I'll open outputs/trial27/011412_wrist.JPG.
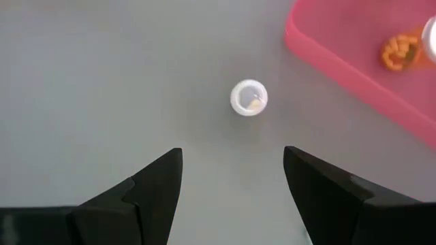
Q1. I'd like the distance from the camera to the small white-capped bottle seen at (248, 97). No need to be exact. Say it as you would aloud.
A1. Two hundred forty millimetres

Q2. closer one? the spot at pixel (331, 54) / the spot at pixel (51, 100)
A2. The spot at pixel (331, 54)

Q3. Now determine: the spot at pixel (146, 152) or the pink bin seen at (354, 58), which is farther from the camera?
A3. The spot at pixel (146, 152)

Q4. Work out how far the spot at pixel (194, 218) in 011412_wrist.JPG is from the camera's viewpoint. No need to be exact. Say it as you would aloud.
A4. Two hundred sixty-six millimetres

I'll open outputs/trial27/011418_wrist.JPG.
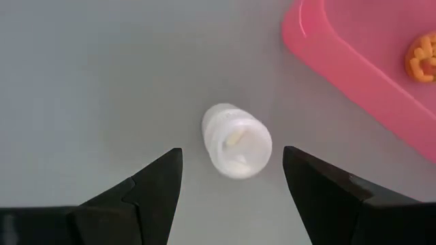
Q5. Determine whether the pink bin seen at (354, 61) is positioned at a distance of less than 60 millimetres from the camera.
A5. Nope

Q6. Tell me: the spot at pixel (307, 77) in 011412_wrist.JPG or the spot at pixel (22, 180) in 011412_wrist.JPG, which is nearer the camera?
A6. The spot at pixel (307, 77) in 011412_wrist.JPG

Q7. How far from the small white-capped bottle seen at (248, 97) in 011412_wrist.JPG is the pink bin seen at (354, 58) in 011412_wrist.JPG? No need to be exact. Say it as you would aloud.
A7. One hundred fifteen millimetres

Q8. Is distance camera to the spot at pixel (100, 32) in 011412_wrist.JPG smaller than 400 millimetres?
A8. Yep

